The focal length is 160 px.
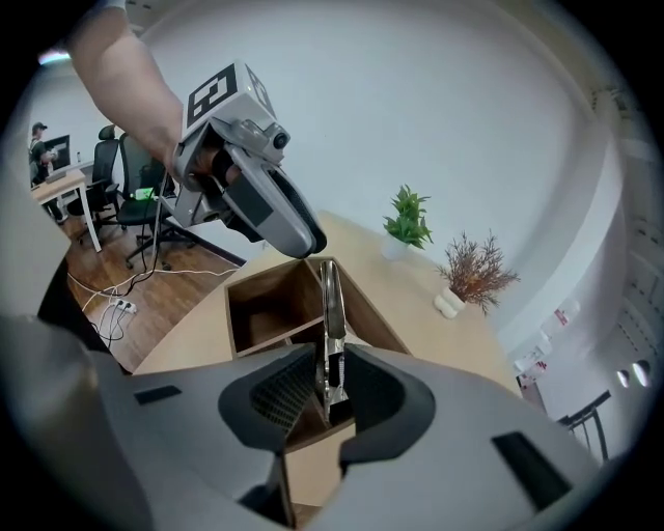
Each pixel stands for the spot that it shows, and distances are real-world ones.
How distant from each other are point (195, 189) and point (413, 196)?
0.62 m

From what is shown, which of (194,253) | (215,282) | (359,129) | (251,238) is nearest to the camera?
(251,238)

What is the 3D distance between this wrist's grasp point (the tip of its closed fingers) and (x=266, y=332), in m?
0.16

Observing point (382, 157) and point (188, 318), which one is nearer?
point (188, 318)

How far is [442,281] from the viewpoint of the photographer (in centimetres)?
65.2

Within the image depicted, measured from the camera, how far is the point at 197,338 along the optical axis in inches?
6.81

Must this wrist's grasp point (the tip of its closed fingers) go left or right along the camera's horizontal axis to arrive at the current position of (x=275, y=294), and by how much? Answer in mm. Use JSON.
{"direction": "left", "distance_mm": 76}

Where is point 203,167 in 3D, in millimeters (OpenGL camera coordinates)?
(-101, 81, -92)

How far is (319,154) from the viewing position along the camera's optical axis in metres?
0.75

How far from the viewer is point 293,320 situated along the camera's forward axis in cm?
25.4

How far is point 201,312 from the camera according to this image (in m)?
0.21

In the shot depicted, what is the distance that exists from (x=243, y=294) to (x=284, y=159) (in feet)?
3.00

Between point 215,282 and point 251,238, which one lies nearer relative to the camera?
point 251,238

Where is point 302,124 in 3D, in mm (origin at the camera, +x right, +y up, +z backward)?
(-148, 787, -674)

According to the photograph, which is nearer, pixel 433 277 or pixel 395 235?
pixel 395 235

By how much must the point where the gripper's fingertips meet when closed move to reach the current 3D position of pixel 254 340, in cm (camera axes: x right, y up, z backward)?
(-10.6, -5.7, -10.5)

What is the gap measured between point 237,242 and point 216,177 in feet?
4.39

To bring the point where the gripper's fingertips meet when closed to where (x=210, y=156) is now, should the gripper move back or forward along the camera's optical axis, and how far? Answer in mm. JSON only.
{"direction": "back", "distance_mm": 19}

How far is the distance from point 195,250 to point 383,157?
1782mm

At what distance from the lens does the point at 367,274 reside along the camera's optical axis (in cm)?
49.1

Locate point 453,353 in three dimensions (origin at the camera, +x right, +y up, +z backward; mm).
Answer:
(332, -227, -320)

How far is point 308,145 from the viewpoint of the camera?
0.73 m

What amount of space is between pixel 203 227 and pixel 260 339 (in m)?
1.62

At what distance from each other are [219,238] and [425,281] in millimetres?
1613

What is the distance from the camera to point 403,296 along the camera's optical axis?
17.98 inches

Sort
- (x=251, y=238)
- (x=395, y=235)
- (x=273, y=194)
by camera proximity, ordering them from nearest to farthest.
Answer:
(x=273, y=194) → (x=251, y=238) → (x=395, y=235)

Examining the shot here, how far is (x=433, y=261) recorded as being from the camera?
828 millimetres
